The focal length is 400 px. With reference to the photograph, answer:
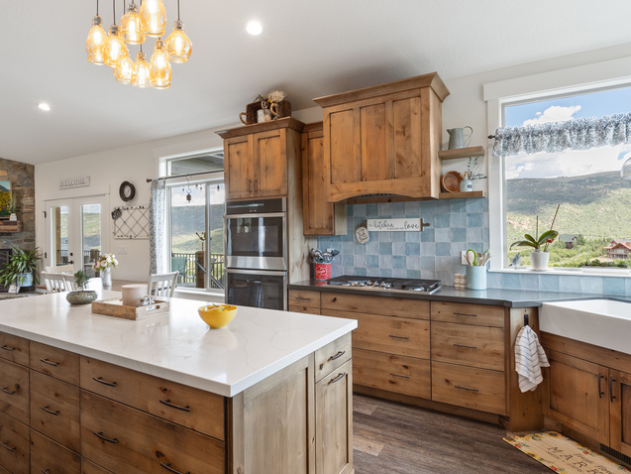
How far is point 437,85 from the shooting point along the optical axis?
3268 millimetres

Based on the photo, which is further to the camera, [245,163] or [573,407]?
[245,163]

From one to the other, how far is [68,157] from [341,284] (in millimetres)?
5575

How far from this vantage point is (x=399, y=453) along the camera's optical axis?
2506 mm

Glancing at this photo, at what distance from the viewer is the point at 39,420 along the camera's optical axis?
1673 mm

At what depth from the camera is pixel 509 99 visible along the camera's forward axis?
11.3 feet

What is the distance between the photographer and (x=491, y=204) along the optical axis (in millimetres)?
3472

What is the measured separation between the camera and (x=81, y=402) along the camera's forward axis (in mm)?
1521

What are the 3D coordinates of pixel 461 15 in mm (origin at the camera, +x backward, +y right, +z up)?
(-2856, 947, 1495)

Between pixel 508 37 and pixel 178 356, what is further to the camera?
pixel 508 37

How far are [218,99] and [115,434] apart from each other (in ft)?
11.5

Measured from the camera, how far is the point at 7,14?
3.04 meters

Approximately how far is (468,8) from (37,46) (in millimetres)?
3708

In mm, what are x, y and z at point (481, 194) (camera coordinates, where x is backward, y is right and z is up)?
(-3386, 1262, 336)

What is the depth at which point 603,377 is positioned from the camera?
2525mm

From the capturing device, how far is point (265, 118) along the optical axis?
380 cm

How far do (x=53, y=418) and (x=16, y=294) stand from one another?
6429 millimetres

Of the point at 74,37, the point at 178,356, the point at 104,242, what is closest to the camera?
the point at 178,356

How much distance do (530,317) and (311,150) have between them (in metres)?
2.17

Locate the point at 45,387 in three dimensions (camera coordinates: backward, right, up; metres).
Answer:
(-1.64, -1.22, -0.68)

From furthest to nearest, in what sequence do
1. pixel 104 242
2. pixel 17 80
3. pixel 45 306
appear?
pixel 104 242
pixel 17 80
pixel 45 306

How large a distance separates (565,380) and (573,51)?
89.4 inches
